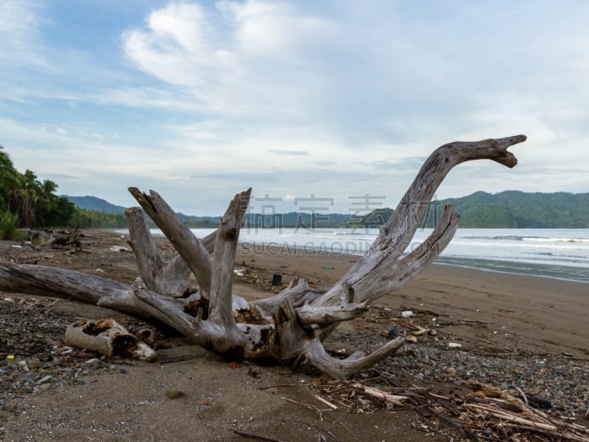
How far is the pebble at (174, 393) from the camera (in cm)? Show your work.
Opposite edges: (164, 394), (186, 394)
Physical span: about 15.4 cm
Span in the image = 186 - 164 = 22 px
Focal length: about 410 px
Distance from the camera = focal length * physical span / span in the image = 410 * 15.4 / 22 = 287.0 cm
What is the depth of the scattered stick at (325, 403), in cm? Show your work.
Opposite edges: (314, 395), (337, 409)
Physical span: about 19.5 cm
Span in the image = sqrt((337 - 314)^2 + (409 - 395)^2) = 27 px
Distance from the camera = focal length * physical span / span in the image = 410 * 19.5 / 27 = 296.1 cm
